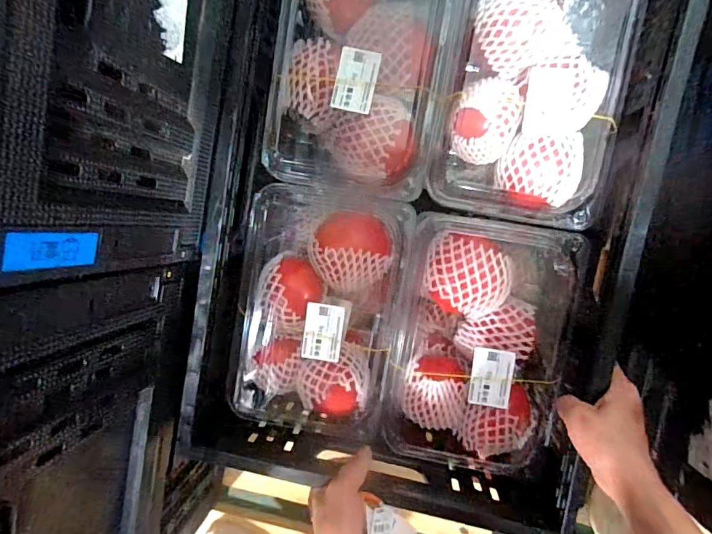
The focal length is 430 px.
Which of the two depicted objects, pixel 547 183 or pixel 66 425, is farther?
pixel 547 183

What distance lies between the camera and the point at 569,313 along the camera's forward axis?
45.8 cm

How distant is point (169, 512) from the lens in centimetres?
51.1

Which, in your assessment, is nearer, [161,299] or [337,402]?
[161,299]

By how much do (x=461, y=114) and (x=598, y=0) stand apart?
0.152 m

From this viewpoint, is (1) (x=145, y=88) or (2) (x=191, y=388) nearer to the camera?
(1) (x=145, y=88)

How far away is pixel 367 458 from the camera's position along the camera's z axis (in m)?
0.438

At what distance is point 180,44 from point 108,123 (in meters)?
0.112

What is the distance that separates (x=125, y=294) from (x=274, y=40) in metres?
0.293

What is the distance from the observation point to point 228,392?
1.569 ft

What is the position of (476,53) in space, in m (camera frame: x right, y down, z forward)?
(0.118, -0.209, 0.424)

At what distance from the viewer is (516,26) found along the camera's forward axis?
16.08 inches

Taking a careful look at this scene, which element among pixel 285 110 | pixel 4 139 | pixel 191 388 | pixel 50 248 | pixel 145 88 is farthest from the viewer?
pixel 285 110

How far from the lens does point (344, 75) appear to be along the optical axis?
430mm

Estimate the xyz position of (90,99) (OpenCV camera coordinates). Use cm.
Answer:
(-15.8, -9.9, 25.9)

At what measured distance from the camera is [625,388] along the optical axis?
386mm

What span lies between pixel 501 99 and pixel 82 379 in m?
0.437

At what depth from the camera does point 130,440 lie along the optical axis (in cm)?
40.8

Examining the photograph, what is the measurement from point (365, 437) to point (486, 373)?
15.5 centimetres

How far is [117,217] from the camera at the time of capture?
0.996ft

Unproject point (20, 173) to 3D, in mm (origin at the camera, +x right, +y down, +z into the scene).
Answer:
(-166, -46, 215)

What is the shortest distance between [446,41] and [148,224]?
333 mm

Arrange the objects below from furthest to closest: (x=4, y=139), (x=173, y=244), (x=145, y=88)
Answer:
(x=173, y=244) > (x=145, y=88) > (x=4, y=139)
